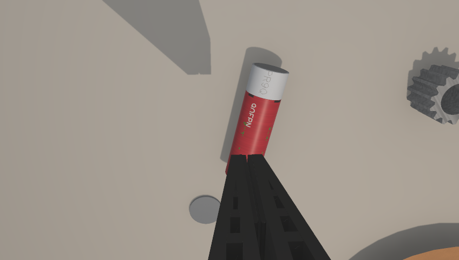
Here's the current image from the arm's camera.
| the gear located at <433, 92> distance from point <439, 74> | 1.0 centimetres. |
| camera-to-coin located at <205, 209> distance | 21.4 centimetres. |
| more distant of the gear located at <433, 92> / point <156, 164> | Point <156, 164>. |
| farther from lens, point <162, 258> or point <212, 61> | Point <162, 258>. |
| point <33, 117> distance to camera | 18.5 centimetres. |
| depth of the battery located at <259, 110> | 16.7 centimetres. |
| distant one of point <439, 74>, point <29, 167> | Point <29, 167>. |
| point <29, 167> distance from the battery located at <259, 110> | 15.3 centimetres. |
